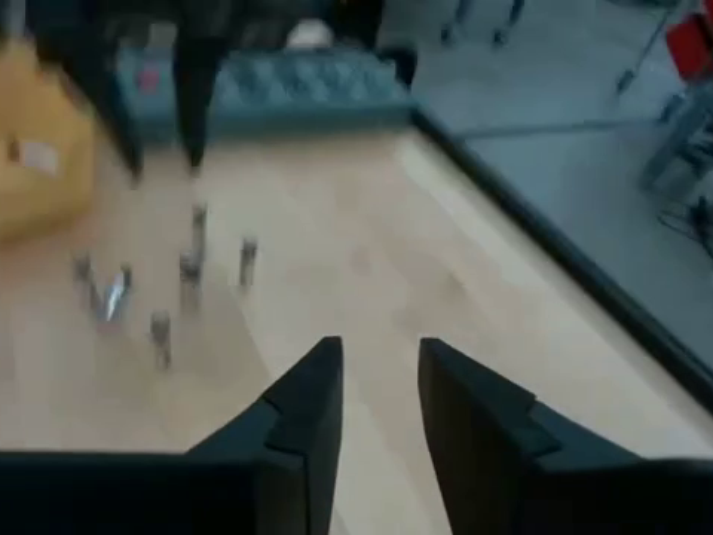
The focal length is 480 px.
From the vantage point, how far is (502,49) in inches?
148.27

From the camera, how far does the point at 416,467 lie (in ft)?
0.959

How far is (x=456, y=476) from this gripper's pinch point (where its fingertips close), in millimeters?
34

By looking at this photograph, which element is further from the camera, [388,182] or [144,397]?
[388,182]

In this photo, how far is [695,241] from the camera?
230.2cm

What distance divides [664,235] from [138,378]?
252.7cm

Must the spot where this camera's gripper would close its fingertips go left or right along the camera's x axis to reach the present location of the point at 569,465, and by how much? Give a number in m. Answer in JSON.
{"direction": "right", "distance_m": 0.018}

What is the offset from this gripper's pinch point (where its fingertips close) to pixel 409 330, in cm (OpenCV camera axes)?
(3.3, 2.9, 26.1)

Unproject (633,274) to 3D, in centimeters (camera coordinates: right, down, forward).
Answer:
(112.4, 2.7, 199.9)

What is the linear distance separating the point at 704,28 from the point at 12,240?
12.653 feet

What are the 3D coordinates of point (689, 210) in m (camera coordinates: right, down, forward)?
(1.693, -0.291, 2.508)

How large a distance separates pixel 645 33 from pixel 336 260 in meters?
5.179

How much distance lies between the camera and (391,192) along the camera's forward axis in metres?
0.500

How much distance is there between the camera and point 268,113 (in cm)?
48.9

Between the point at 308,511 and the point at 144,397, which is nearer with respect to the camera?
the point at 308,511

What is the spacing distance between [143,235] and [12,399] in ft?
0.504

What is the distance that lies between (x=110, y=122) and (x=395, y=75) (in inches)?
19.40

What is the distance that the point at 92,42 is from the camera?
225mm

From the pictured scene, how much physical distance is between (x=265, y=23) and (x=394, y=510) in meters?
0.282

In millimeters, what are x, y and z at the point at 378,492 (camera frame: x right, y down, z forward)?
(12, 129, 276)

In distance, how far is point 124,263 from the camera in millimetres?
354

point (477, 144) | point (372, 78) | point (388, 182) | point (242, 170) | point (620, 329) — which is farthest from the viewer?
point (477, 144)

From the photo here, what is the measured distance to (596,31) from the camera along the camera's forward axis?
442.9 cm

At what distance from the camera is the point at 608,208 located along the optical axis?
2.347 meters

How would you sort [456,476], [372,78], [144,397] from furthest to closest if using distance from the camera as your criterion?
[372,78] → [144,397] → [456,476]

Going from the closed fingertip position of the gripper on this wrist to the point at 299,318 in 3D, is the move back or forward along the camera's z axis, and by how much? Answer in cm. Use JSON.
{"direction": "forward", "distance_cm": 24.5}
